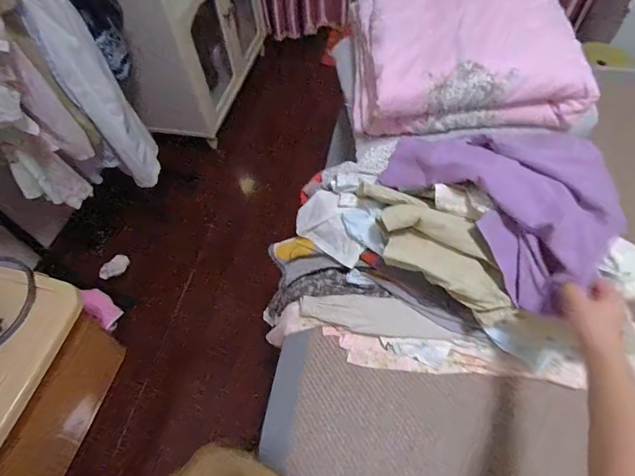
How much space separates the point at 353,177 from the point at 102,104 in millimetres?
684

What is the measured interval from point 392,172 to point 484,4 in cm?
41.1

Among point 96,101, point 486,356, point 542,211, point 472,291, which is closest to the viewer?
point 542,211

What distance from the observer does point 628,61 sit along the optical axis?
5.324 ft

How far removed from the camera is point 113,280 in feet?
4.67

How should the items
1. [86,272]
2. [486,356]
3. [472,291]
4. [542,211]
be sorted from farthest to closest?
[86,272]
[486,356]
[472,291]
[542,211]

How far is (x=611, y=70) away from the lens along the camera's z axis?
1594 millimetres

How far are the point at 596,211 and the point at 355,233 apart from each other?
0.37 meters

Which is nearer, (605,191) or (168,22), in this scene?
(605,191)

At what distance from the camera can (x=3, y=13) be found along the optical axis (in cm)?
73.3

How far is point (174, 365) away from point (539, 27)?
4.391ft

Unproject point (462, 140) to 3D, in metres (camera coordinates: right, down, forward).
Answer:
(0.248, -0.165, 0.637)

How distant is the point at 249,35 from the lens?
2.10 m

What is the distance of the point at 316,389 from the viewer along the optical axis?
0.68 meters

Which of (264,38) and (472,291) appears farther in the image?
(264,38)

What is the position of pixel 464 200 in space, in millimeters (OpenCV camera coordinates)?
(234, -58, 593)

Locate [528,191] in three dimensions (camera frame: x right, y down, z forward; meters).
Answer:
(0.305, -0.067, 0.537)

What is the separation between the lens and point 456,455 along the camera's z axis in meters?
0.61

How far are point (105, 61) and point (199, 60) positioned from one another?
698 millimetres

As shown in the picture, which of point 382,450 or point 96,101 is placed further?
point 96,101

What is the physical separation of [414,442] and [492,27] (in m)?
0.79

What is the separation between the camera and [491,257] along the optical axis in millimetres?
579

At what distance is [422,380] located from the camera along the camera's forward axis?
68.7 cm
